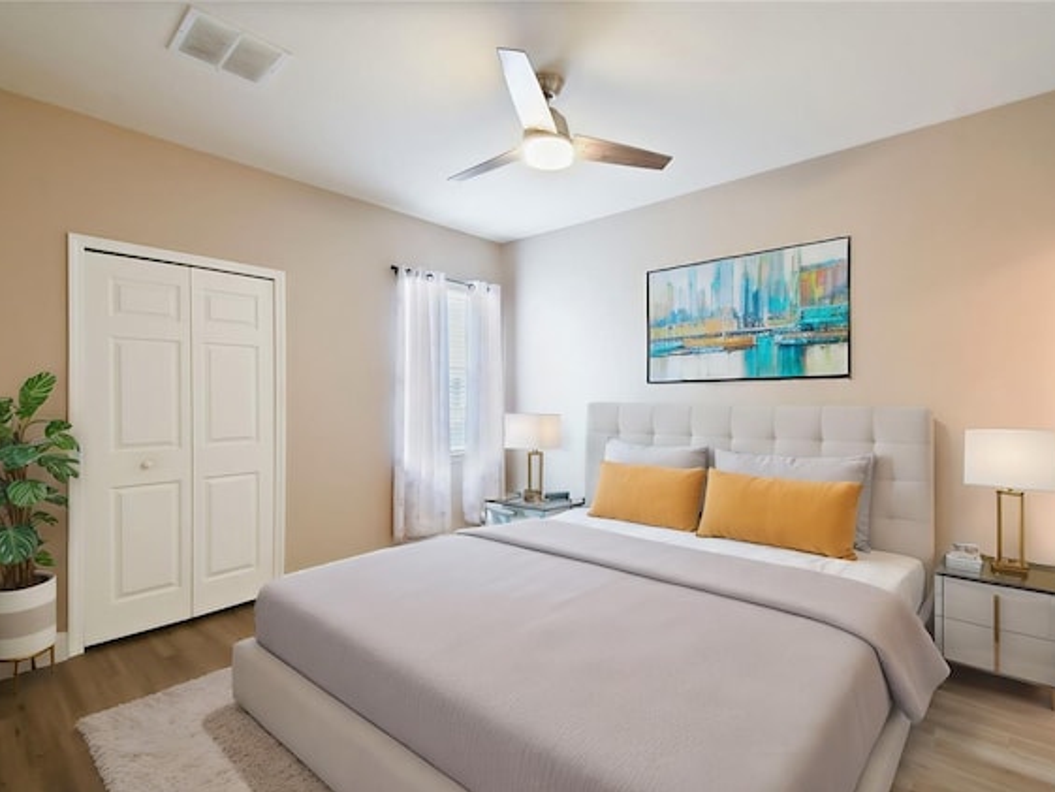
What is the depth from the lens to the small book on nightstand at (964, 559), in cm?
245.1
